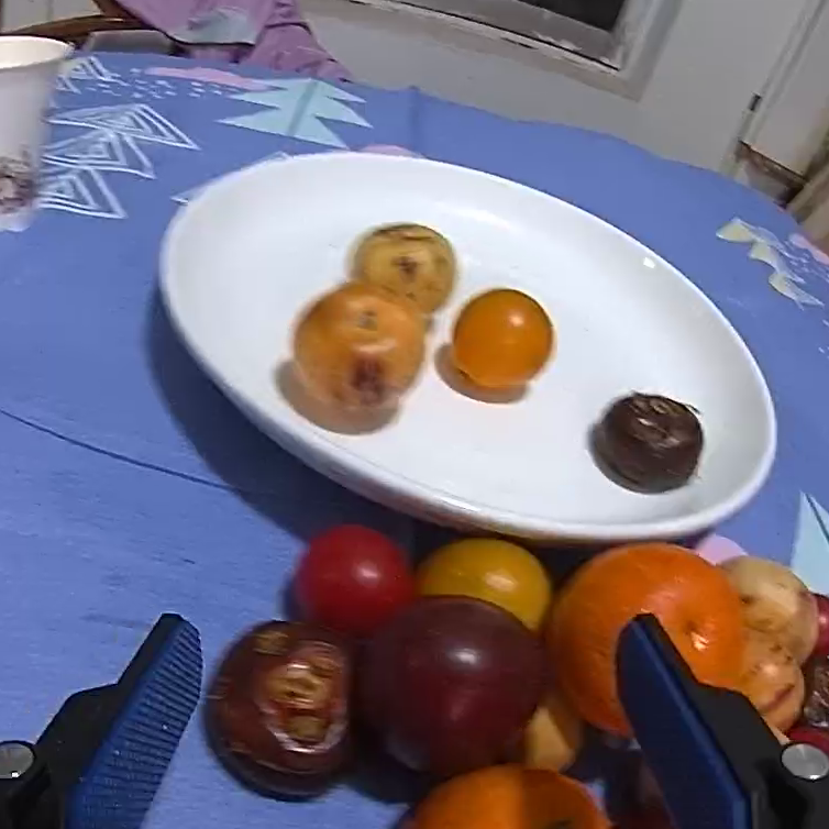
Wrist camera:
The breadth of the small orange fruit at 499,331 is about four centimetres.
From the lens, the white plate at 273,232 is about twenty-nine centimetres away.
